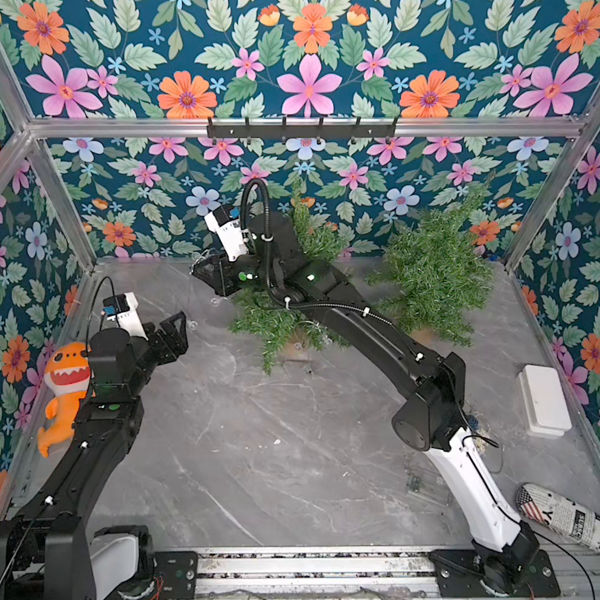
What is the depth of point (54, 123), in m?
0.951
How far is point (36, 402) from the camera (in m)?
1.015
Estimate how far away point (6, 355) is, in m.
0.927
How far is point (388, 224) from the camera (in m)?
1.180
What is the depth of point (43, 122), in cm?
94.8
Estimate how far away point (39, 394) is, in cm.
102.8
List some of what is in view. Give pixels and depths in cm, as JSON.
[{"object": "black hook rail", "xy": [215, 131], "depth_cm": 93.3}]
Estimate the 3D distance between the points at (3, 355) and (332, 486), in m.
0.718
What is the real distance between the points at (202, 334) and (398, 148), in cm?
63.0
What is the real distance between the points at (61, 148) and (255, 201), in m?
0.459
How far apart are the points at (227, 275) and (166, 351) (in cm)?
16.8
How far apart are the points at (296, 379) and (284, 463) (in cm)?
18.9
